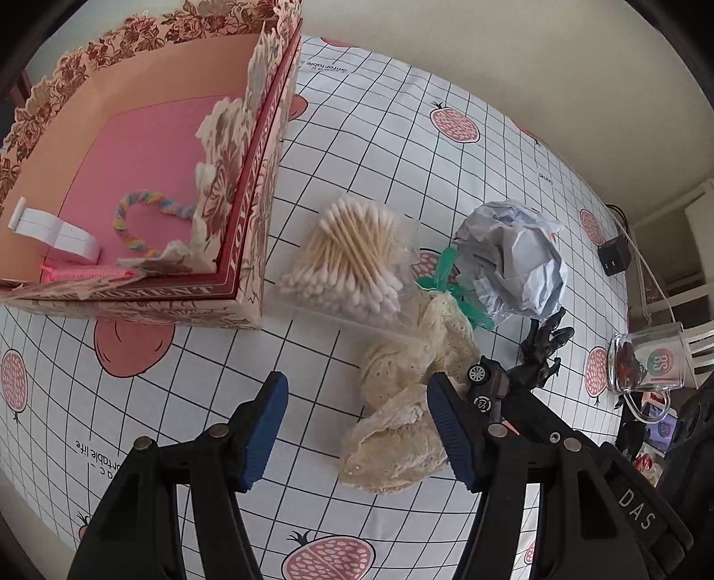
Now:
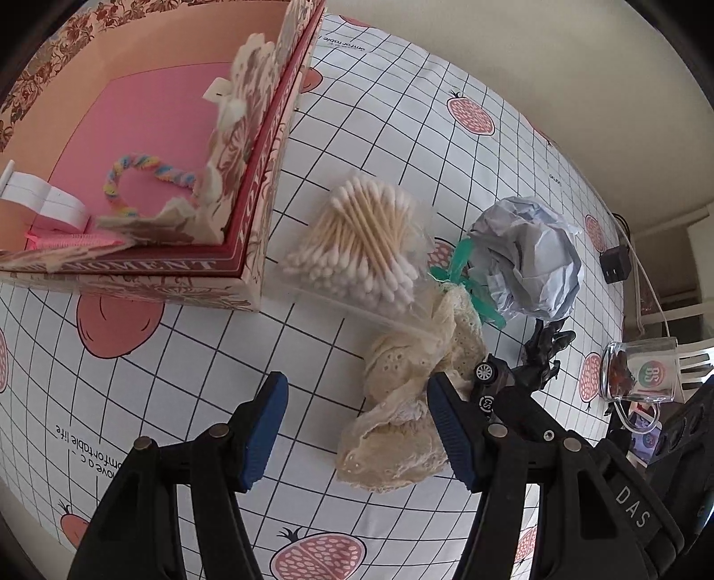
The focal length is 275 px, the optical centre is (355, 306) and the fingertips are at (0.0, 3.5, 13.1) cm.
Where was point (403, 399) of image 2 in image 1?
[399, 406]
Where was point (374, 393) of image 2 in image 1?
[369, 399]
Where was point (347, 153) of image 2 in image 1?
[334, 175]
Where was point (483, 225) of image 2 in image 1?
[465, 233]
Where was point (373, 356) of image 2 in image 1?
[367, 364]
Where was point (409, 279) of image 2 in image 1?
[393, 291]
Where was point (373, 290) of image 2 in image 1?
[361, 303]
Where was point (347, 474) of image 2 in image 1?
[349, 475]
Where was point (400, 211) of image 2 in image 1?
[384, 227]
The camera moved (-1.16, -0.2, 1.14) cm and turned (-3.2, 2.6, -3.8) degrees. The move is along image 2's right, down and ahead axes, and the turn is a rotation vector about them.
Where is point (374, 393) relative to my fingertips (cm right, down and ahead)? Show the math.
Same point in image 1: (369, 399)
Lens distortion: small
Without the rotation = (369, 399) rotated by (3.2, -2.6, 3.8) degrees = (351, 382)
Parallax in x = 351 - 374 = -23 px
Pixels from centre = 351 - 355 = -4 px
Depth = (focal length * move right - pixels from centre * move ahead) / parallax = (275 * (-1.16) - (-4) * 1.14) / (-23) = (-319 - (-4.56)) / (-23) = -314.44 / (-23) = 13.7 cm
Right of the camera ≈ 0.9 cm
Down from the camera ≈ 4.5 cm
Offset = (right, down, depth) - fingertips = (0.9, 4.5, 13.7) - (0.0, 3.5, 13.1) = (0.9, 1.0, 0.6) cm
Between the fingers? maybe
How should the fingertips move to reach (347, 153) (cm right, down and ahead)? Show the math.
Same point in image 1: (334, 175)
Lens distortion: noticeable, but triangulation still works here
Without the rotation = (334, 175) rotated by (3.2, -2.6, 3.8) degrees = (330, 153)
Parallax in x = 330 - 347 = -17 px
Pixels from centre = 330 - 355 = -25 px
Depth = (focal length * move right - pixels from centre * move ahead) / parallax = (275 * (-1.16) - (-25) * 1.14) / (-17) = (-319 - (-28.5)) / (-17) = -290.5 / (-17) = 17.1 cm
Right of the camera ≈ -0.6 cm
Down from the camera ≈ -10.8 cm
Offset = (right, down, depth) - fingertips = (-0.6, -10.8, 17.1) - (0.0, 3.5, 13.1) = (-0.6, -14.3, 4.0) cm
Between the fingers? no
